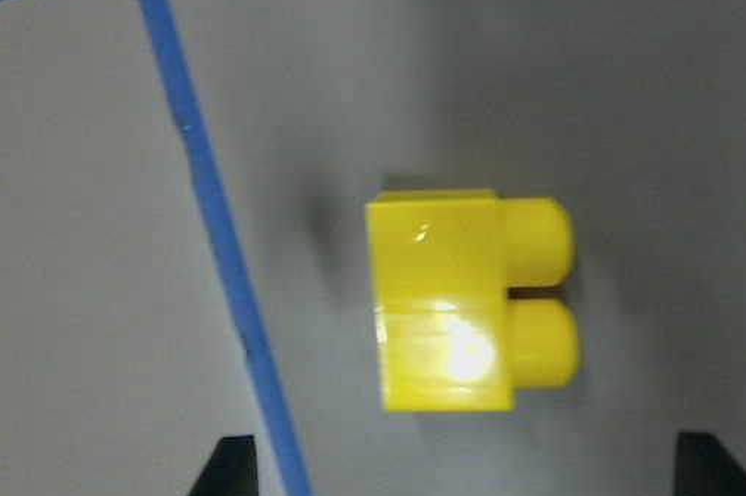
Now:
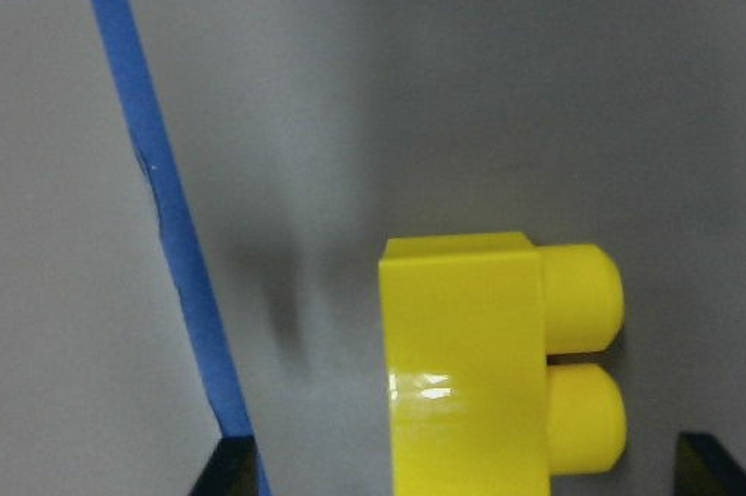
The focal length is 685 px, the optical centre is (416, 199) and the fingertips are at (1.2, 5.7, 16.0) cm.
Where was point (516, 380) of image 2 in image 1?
[480, 307]
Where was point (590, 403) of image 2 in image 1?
[547, 330]
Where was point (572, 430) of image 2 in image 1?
[532, 351]
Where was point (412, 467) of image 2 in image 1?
[397, 374]
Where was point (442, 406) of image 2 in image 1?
[419, 326]
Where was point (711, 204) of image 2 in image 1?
[658, 169]
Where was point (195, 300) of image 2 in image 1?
[222, 238]
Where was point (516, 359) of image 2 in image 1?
[479, 291]
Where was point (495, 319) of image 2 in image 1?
[463, 256]
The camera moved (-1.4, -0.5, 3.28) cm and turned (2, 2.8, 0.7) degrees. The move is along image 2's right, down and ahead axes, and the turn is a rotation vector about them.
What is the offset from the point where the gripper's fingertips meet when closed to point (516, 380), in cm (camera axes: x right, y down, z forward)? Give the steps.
In image 1: (480, 307)
Lens distortion: small
Without the rotation = (480, 307) rotated by (-2, -2.8, -0.7) degrees = (448, 331)
Shift in x = 448 - 516 = -68 px
Pixels from centre = 448 - 416 = 32 px
Depth = (focal length × move right - pixels from centre × move ahead) / shift = (685 × (-1.4) - 32 × 3.28) / (-68) = (-959 - 104.96) / (-68) = -1063.96 / (-68) = 15.6 cm
Right of the camera = (x - centre x) × depth / focal length = (516 - 416) × 15.6 / 685 = 2.3 cm
Down from the camera = (y - centre y) × depth / focal length = (380 - 199) × 15.6 / 685 = 4.1 cm
From the fingertips = (right, down, depth) - fingertips = (2.3, 4.1, 15.6) - (1.2, 5.7, 16.0) = (1.1, -1.6, -0.4) cm
Is that point where the fingertips would close? maybe
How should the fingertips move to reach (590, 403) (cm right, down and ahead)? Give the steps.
In image 1: (547, 330)
Lens distortion: small
Without the rotation = (547, 330) rotated by (-2, -2.8, -0.7) degrees = (515, 352)
Shift in x = 515 - 590 = -75 px
Pixels from centre = 515 - 416 = 99 px
Depth = (focal length × move right - pixels from centre × move ahead) / shift = (685 × (-1.4) - 99 × 3.28) / (-75) = (-959 - 324.72) / (-75) = -1283.72 / (-75) = 17.1 cm
Right of the camera = (x - centre x) × depth / focal length = (590 - 416) × 17.1 / 685 = 4.3 cm
Down from the camera = (y - centre y) × depth / focal length = (403 - 199) × 17.1 / 685 = 5.1 cm
From the fingertips = (right, down, depth) - fingertips = (4.3, 5.1, 17.1) - (1.2, 5.7, 16.0) = (3.1, -0.6, 1.1) cm
Is that point where the fingertips would close? maybe
